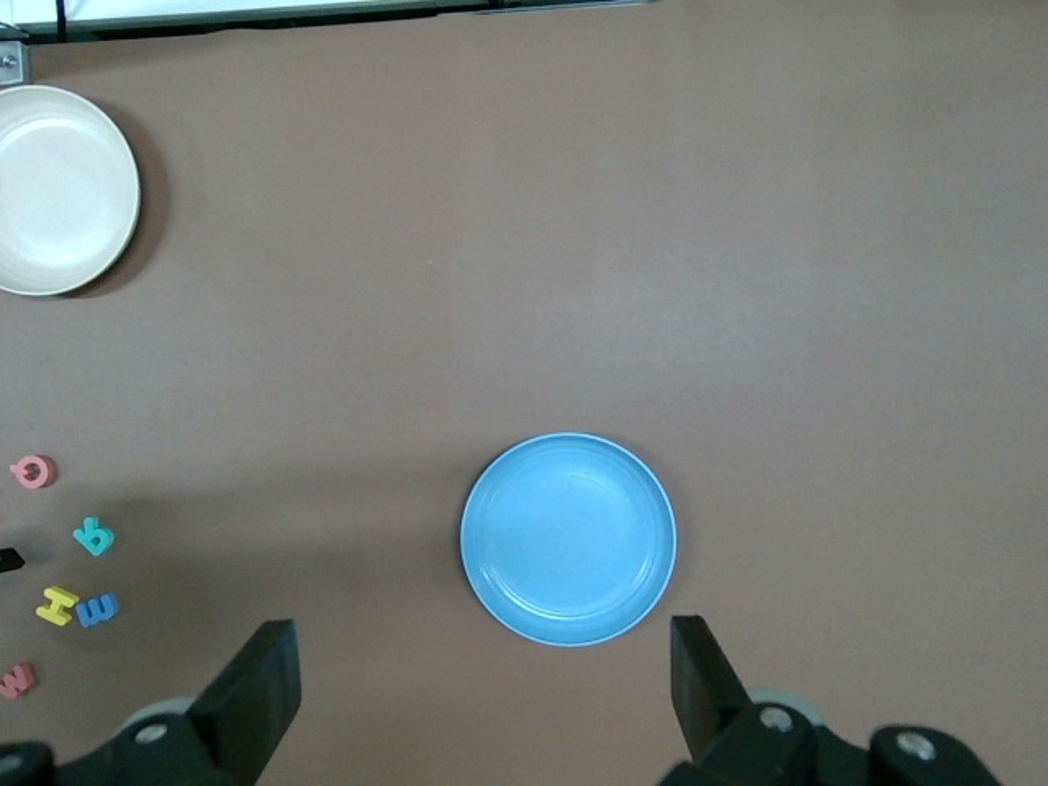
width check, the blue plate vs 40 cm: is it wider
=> no
